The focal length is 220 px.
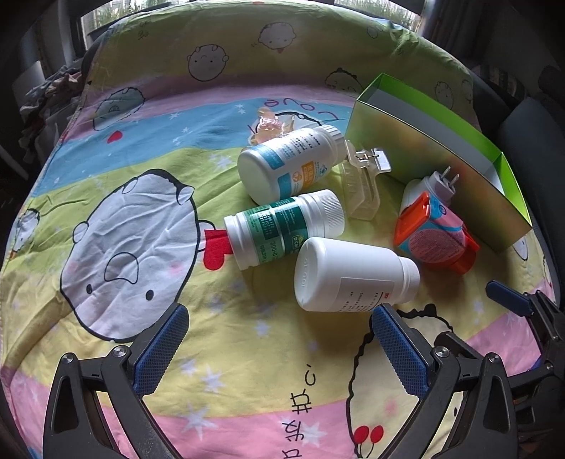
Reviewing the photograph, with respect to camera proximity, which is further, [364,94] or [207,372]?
[364,94]

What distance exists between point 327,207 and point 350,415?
5.73 inches

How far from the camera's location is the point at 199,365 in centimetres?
11.8

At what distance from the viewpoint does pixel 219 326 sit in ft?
0.447

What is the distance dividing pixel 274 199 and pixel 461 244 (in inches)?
6.30

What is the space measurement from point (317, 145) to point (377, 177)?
97mm

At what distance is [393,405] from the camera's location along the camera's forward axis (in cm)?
10.6

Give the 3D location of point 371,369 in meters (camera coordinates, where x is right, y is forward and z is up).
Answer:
(0.063, 0.122, -0.097)

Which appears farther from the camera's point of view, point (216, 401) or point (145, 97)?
point (145, 97)

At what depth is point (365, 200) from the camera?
176 millimetres

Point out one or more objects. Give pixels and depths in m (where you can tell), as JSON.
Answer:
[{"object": "clear plastic clip", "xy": [361, 182]}, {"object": "cartoon-print bedsheet", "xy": [115, 218], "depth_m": 0.157}, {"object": "plain white plastic bottle", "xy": [350, 284], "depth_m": 0.112}, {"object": "green-labelled white pill bottle", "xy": [282, 225], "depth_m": 0.140}, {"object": "teal-and-orange label", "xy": [286, 165], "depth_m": 0.159}]

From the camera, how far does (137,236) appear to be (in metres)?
0.160

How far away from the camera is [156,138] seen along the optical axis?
23.2 centimetres

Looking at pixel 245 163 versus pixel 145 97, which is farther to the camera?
pixel 145 97

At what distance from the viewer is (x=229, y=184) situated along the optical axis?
0.657ft

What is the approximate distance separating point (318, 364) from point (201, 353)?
0.259 feet

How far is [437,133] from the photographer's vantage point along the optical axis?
304mm

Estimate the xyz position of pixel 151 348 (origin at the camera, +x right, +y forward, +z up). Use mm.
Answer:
(-52, 67, -47)
